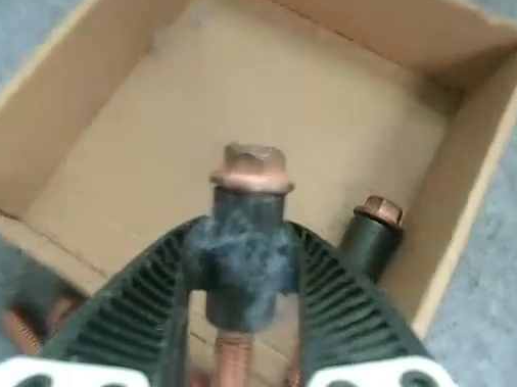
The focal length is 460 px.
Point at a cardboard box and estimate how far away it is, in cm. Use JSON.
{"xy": [236, 27], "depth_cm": 23.2}
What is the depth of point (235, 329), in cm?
10.9
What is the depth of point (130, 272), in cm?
9.8
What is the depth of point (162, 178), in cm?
20.0
